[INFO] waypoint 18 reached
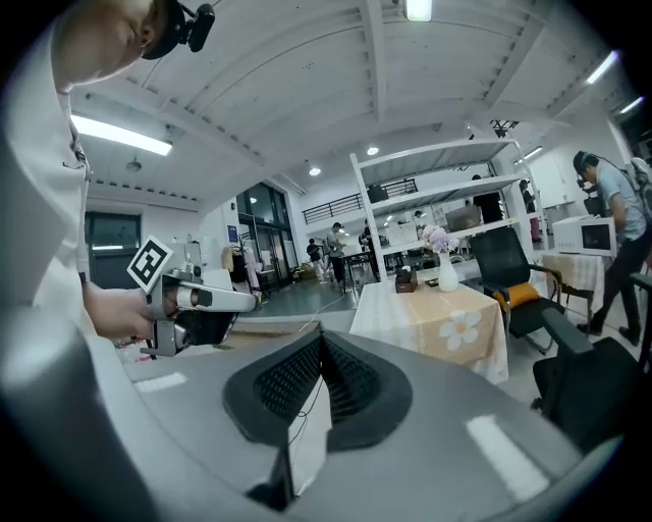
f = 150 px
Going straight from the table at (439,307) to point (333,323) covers 1.77 m.
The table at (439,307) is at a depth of 0.55 m.
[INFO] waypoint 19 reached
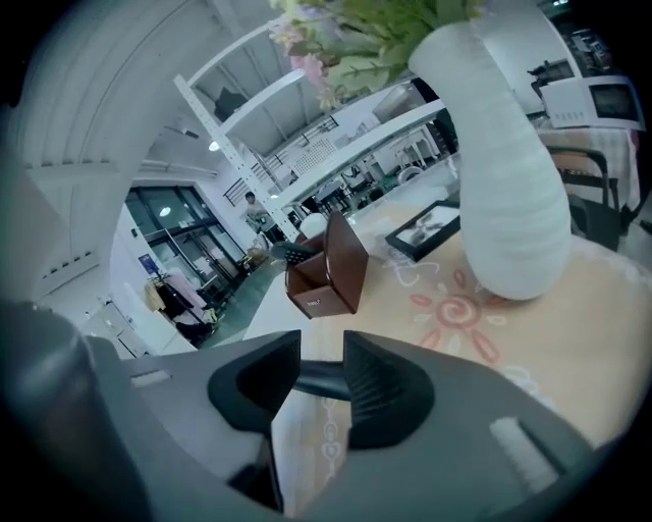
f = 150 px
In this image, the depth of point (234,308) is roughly 2.78 m.
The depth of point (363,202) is 3.05 m.
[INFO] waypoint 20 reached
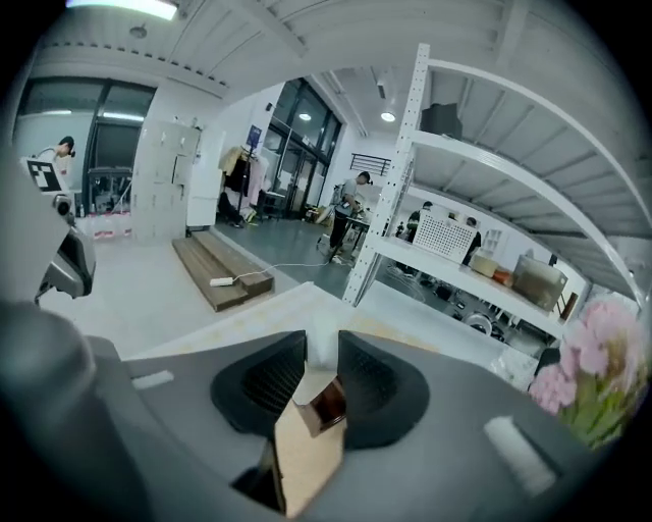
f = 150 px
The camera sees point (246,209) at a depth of 3.14 m.
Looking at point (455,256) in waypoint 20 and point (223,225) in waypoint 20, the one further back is point (223,225) in waypoint 20.
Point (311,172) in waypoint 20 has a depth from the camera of 4.90 m.
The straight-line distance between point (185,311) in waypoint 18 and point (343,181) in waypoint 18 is 7.17 m.
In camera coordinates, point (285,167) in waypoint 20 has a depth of 4.09 m.
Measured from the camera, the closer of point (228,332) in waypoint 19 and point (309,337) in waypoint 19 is point (309,337) in waypoint 19.
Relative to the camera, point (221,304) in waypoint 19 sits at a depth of 3.37 m.
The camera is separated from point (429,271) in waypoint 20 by 0.46 m.
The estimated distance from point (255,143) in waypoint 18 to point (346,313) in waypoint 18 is 2.75 m.
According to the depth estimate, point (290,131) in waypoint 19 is 0.91 m from the camera.
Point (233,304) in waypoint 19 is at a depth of 3.07 m.
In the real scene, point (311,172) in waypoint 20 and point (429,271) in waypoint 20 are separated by 5.35 m, point to point.
